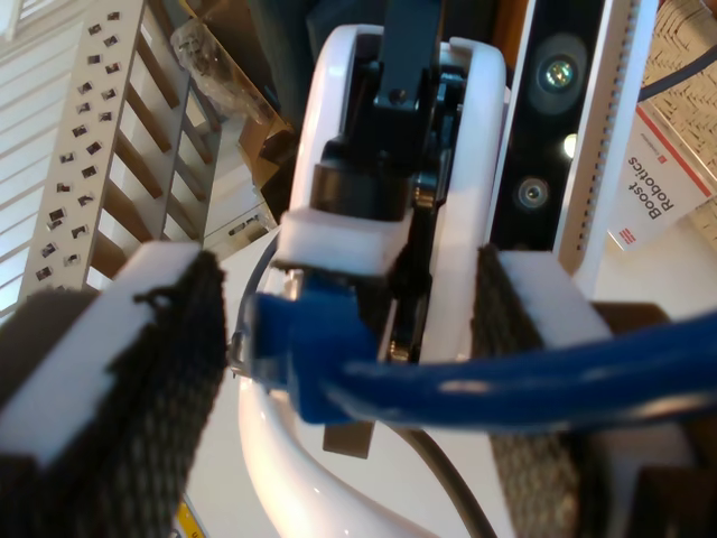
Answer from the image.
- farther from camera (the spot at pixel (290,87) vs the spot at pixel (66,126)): spot at pixel (66,126)
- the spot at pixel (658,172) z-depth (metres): 1.36
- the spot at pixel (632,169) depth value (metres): 1.36
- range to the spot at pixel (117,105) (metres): 2.82
